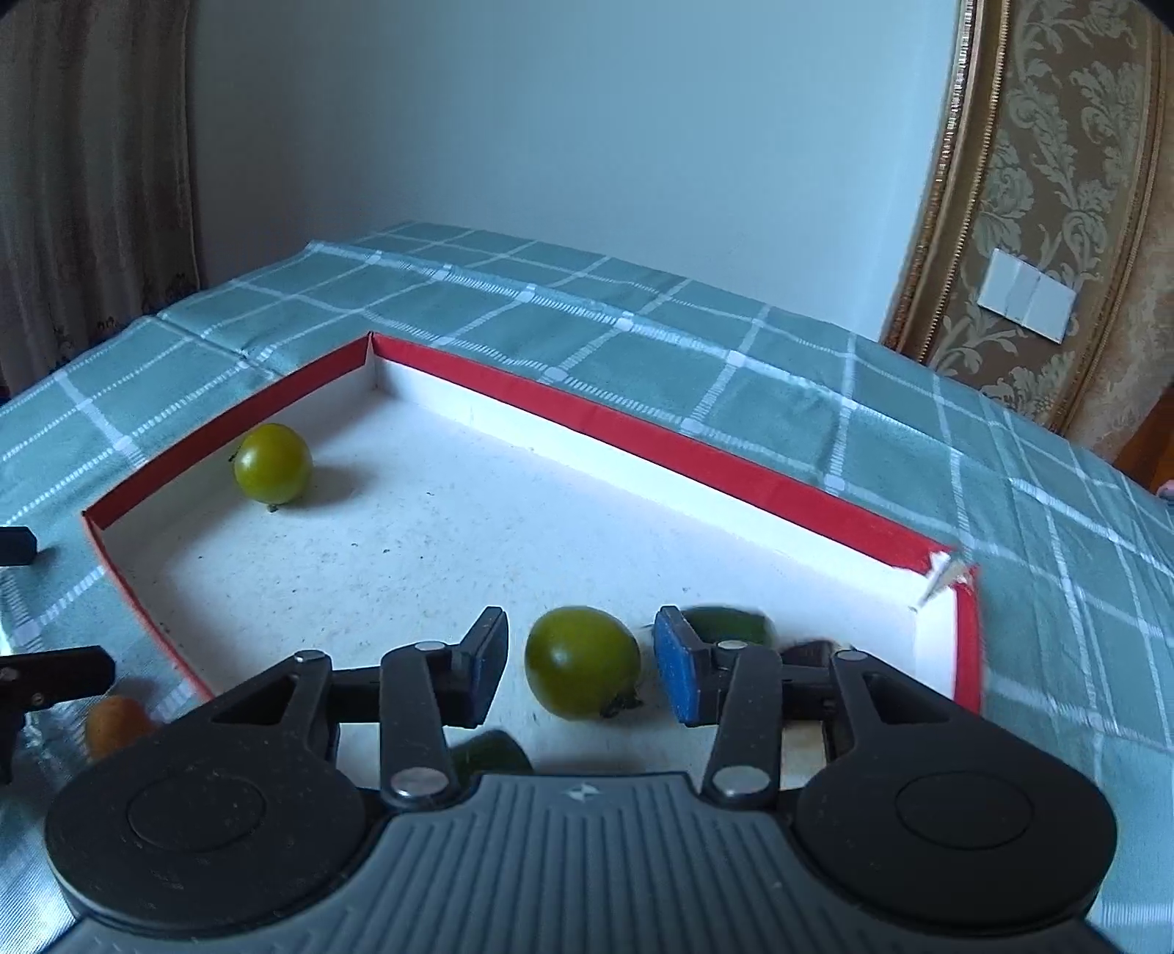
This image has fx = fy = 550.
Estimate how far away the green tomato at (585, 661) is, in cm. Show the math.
Actual size ≈ 3.2 cm
Edges: (525, 666), (640, 658)
Apparent size = √((640 - 525)² + (666 - 658)²) = 115 px
Distance = focal length × actual size / apparent size = 550 × 3.2 / 115 = 15.3 cm
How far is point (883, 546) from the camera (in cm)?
21.1
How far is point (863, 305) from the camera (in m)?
0.706
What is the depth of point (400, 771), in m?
0.058
